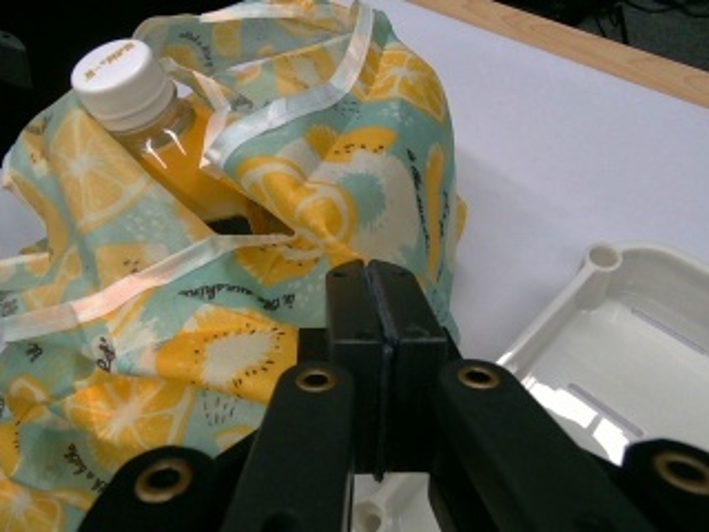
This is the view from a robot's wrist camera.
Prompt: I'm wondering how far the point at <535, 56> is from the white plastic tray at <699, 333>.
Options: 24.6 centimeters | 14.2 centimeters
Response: 24.6 centimeters

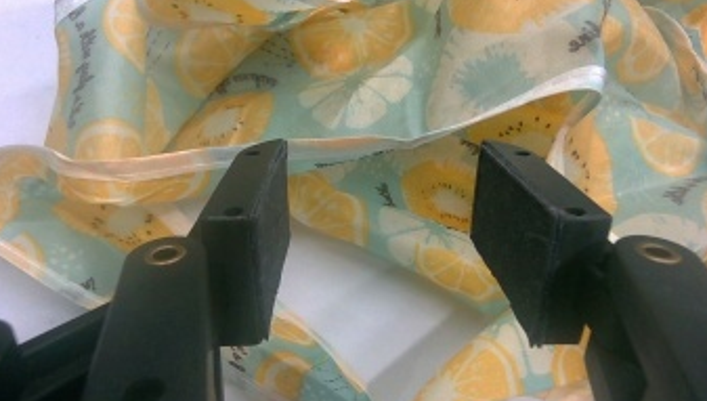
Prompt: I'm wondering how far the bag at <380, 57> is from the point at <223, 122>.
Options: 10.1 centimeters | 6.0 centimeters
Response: 6.0 centimeters

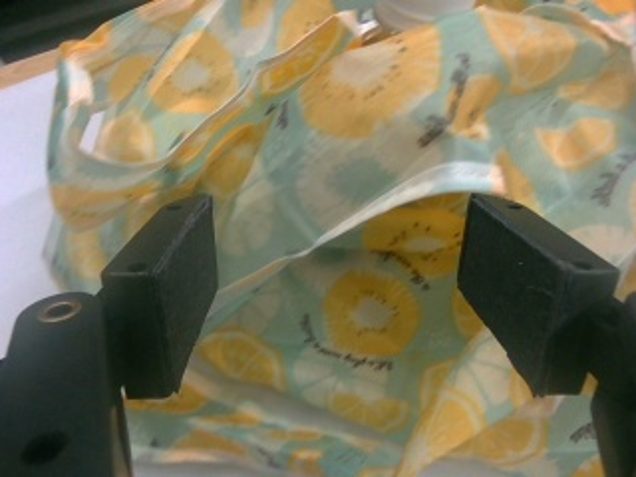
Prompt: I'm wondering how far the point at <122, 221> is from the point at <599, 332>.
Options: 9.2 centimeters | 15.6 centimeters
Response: 15.6 centimeters

